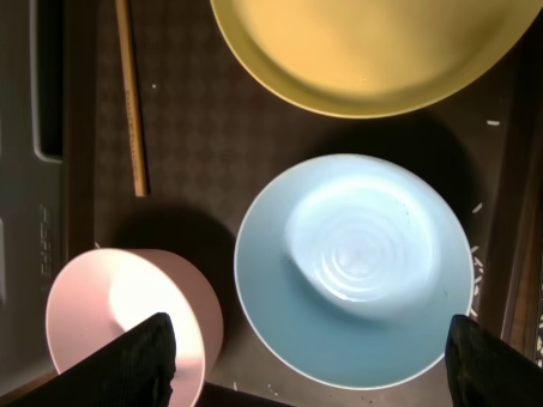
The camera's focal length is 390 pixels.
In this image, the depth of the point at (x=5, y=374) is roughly 27.6 cm.
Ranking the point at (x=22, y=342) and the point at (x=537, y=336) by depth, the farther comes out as the point at (x=22, y=342).
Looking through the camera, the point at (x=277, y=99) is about 24.2 cm away.
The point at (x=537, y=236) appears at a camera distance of 19.6 cm.
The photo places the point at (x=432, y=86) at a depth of 20.3 cm.
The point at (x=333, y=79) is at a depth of 22.6 cm.
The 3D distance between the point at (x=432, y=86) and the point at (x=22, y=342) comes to 31.6 cm.
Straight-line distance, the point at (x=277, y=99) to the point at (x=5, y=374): 25.9 cm.
